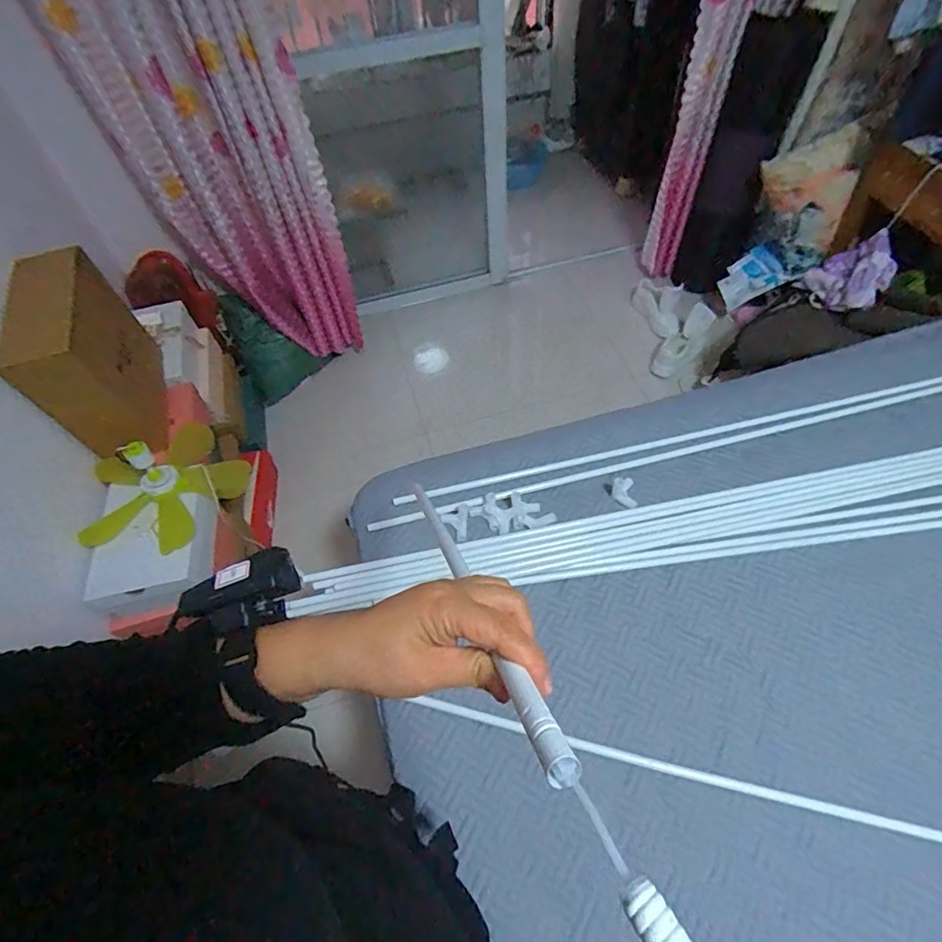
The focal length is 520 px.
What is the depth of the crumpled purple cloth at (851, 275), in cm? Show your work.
Endpoints: (792, 285), (889, 233)
Physical span ≈ 31.9 cm
Apparent span = √((889 - 792)² + (285 - 233)²) = 110 px
Distance = focal length · physical span / apparent span = 520 · 31.9 / 110 = 150.8 cm
